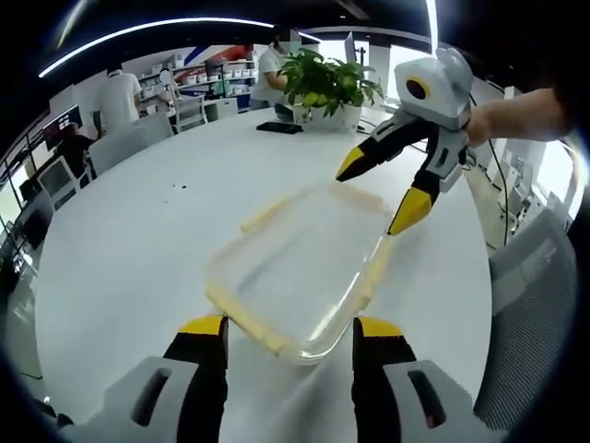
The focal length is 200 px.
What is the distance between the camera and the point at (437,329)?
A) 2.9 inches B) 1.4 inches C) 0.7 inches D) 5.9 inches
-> D
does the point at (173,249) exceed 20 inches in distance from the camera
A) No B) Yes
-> A
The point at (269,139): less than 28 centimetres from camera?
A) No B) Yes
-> A
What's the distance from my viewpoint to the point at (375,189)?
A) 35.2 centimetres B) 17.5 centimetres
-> A
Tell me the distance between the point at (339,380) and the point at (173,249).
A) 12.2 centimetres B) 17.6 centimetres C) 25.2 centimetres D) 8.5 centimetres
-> C
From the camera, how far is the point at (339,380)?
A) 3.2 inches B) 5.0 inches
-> B
